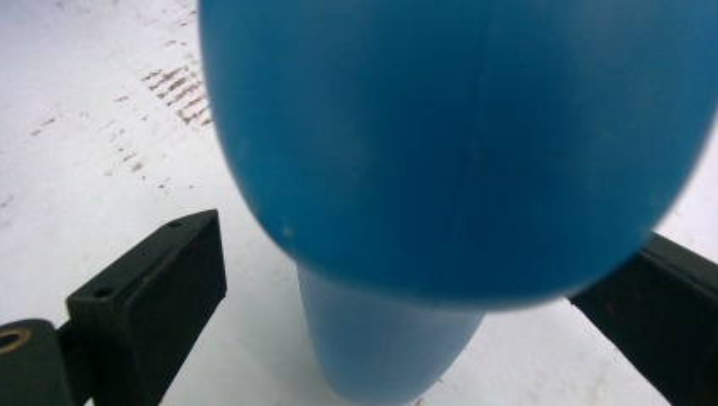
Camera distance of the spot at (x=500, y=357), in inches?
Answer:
It's about 6.3 inches away.
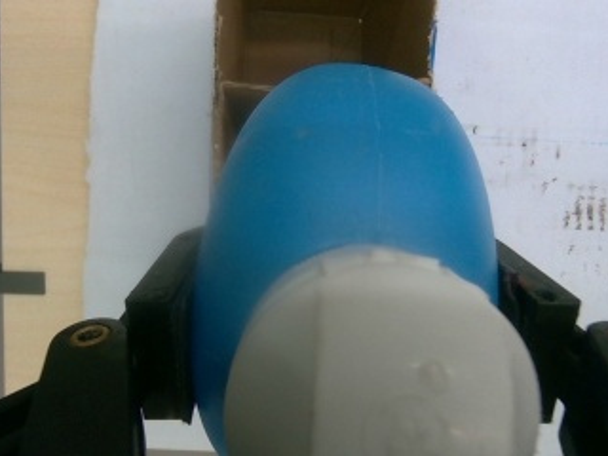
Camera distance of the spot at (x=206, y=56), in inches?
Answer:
It's about 13.5 inches away.
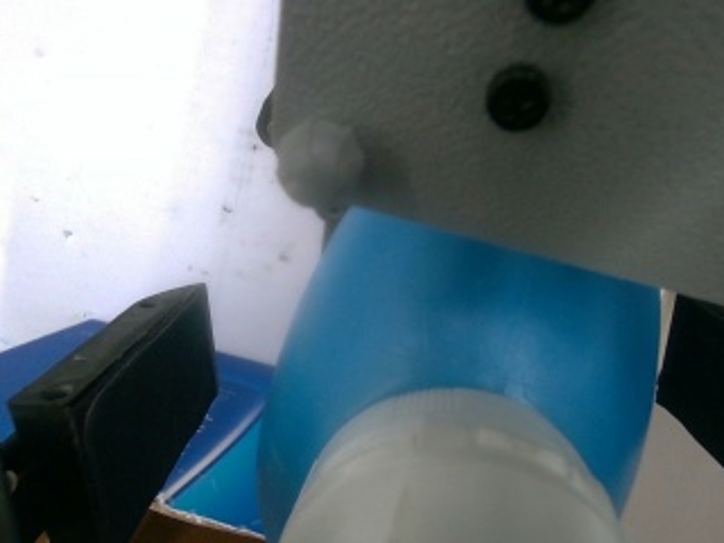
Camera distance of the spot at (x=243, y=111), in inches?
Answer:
It's about 13.1 inches away.
